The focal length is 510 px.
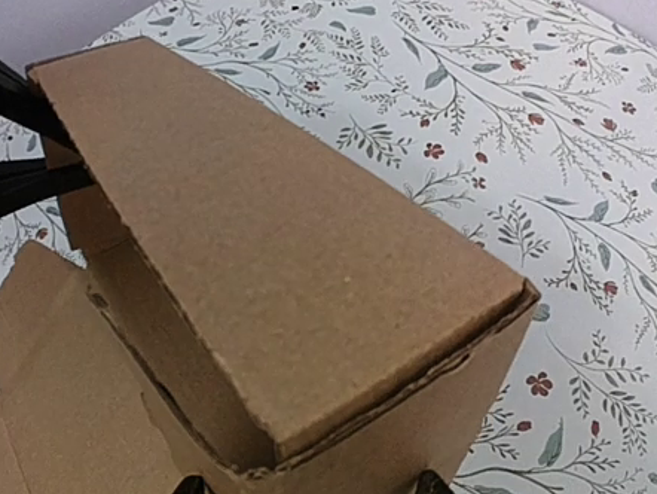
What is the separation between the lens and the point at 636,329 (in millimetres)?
310

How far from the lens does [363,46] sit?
470mm

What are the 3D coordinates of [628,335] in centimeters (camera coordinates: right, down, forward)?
(20.8, 6.2, 30.8)

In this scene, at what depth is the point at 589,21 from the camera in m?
0.49

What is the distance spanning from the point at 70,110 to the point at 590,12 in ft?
1.92

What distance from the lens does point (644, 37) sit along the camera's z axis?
47.8 cm

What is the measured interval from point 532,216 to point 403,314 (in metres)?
0.32

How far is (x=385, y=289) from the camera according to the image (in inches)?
3.16

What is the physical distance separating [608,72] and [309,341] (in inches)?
20.03

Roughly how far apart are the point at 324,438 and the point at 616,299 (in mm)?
331

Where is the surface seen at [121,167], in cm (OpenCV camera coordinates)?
(-4.6, -1.7, 10.4)

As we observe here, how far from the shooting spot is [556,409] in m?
0.29

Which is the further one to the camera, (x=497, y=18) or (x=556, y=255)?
(x=497, y=18)

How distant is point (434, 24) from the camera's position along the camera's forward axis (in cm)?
48.6

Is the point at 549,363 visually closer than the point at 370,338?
No

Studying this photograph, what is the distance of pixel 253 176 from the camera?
4.05 inches

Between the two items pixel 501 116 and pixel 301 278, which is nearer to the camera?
pixel 301 278

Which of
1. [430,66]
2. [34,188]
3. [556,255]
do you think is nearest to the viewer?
[34,188]

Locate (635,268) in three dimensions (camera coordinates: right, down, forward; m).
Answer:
(0.230, 0.017, 0.333)

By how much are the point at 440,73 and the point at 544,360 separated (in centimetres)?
27.5

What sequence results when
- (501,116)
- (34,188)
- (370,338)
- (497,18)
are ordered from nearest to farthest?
(370,338)
(34,188)
(501,116)
(497,18)

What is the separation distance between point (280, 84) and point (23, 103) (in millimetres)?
318

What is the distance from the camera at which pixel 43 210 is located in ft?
1.26
